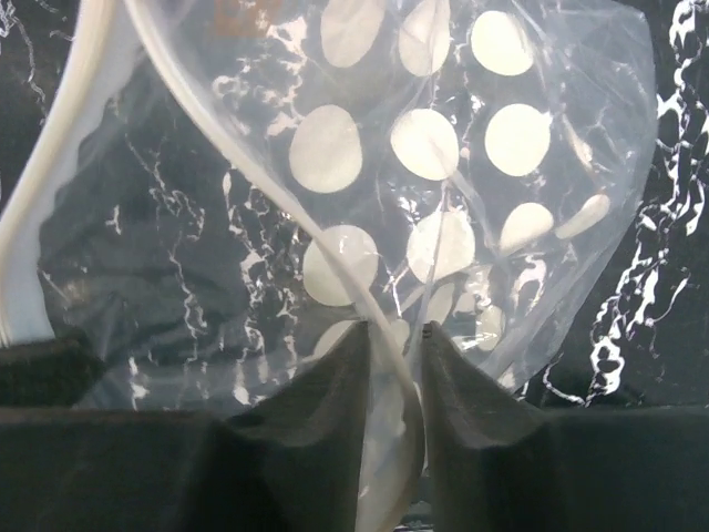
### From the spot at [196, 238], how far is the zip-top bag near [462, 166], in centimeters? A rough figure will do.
Roughly 17 centimeters.

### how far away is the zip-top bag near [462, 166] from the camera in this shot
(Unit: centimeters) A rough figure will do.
29 centimeters from the camera.

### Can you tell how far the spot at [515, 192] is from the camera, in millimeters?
It's about 298 millimeters away.

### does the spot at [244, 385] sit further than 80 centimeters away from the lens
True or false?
False

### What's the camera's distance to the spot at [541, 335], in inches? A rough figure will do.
Looks like 13 inches.

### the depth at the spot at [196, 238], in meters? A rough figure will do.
The camera is 0.30 meters from the spot at [196, 238].

